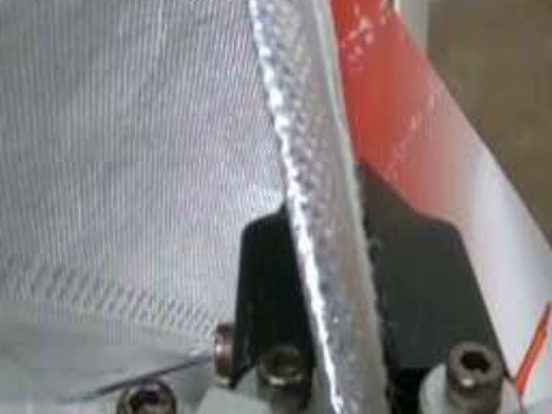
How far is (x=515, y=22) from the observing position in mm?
1498

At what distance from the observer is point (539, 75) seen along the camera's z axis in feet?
4.58

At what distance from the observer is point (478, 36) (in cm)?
149.1

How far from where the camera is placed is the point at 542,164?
1.26 m

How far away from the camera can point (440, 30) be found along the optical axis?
60.06 inches

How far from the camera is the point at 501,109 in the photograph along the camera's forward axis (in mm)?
1359

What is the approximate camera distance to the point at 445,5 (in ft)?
5.17

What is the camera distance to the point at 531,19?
1495 mm

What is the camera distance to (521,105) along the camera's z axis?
135.9 centimetres
